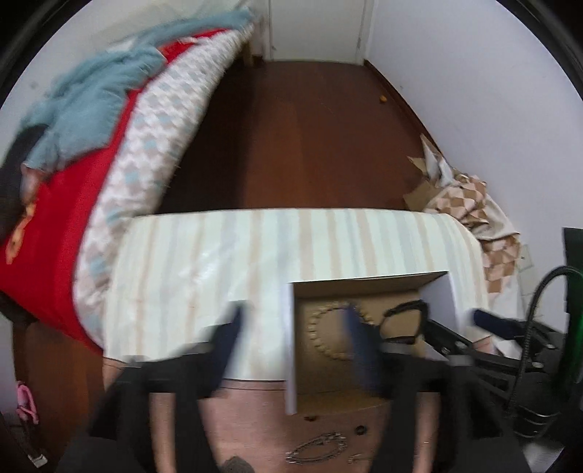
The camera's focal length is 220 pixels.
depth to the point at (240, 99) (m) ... 1.178
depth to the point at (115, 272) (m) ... 0.260
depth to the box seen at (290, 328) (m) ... 0.184
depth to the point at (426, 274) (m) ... 0.202
